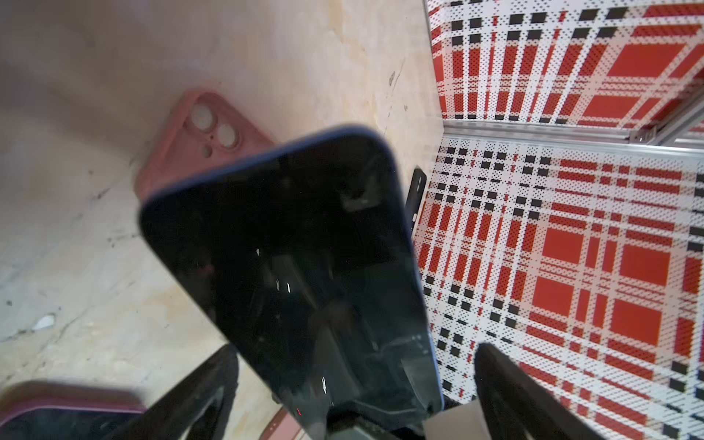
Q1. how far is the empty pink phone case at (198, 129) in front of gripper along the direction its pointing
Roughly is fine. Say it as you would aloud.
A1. Ten centimetres

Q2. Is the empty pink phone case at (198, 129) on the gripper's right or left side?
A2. Left

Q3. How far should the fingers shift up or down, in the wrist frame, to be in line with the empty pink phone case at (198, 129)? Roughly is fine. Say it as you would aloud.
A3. Six centimetres up

